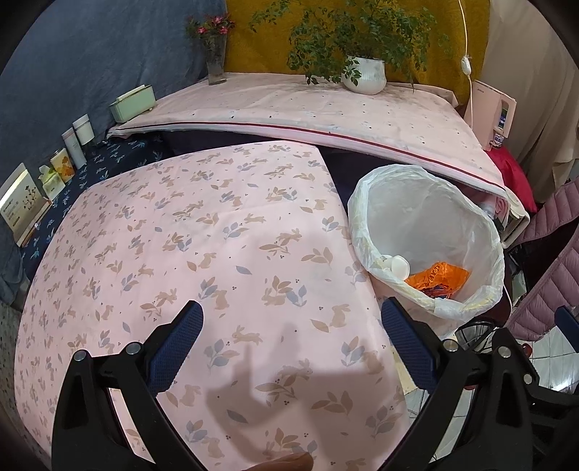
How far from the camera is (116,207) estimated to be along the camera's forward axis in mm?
340

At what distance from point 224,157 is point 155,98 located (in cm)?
90.3

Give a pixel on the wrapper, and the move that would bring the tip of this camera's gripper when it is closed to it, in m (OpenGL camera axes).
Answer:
(440, 279), offset (0.256, -0.041, -0.182)

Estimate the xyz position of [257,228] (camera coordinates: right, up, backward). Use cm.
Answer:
(-4.2, 0.9, -28.6)

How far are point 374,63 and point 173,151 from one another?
0.83 m

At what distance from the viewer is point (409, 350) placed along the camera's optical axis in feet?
0.25

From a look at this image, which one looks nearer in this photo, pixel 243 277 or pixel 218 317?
pixel 218 317

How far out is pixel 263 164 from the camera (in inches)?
15.34

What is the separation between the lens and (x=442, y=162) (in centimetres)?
34.2

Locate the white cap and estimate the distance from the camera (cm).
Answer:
(398,268), 35.7 cm

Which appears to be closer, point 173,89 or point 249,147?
point 249,147

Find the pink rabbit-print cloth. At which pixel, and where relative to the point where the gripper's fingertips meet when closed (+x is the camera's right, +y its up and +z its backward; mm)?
(203, 246), offset (-111, 20, -139)

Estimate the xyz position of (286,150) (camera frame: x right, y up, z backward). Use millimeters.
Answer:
(-8, 169, -423)

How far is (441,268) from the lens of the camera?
1.027 ft

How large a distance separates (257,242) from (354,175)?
314 millimetres

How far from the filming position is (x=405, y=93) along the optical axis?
0.69 metres

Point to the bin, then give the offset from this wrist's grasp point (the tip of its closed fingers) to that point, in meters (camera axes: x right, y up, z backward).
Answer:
(427, 236), offset (0.273, 0.033, -0.252)

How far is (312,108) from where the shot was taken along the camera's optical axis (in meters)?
0.51

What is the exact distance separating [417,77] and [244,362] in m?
1.10

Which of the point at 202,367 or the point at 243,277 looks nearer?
the point at 202,367

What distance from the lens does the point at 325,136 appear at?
416 millimetres
